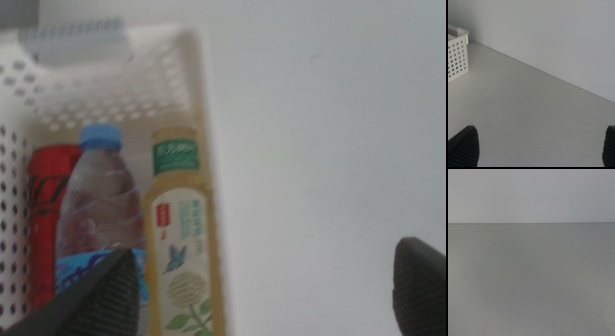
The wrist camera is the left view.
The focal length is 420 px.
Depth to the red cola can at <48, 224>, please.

Its depth is about 34.4 centimeters.

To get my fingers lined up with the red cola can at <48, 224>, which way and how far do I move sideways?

It comes to 17.2 centimeters left.

